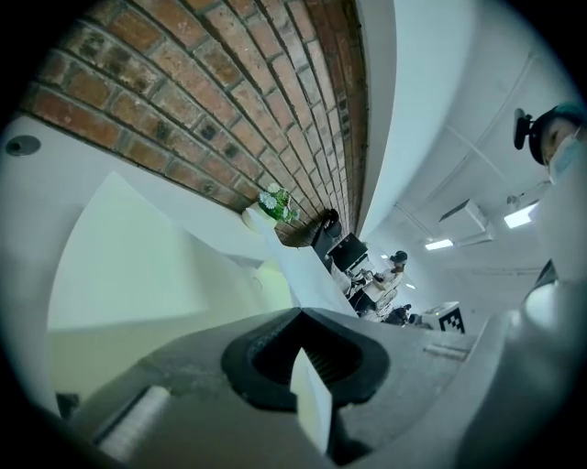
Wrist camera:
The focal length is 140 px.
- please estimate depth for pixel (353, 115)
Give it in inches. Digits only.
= 17.5
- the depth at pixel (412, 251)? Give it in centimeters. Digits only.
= 346.8
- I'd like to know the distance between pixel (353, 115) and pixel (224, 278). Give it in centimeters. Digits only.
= 71.9
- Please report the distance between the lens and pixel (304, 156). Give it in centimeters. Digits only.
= 48.2
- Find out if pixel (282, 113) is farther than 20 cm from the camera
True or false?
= true
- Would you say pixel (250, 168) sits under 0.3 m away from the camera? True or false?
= false
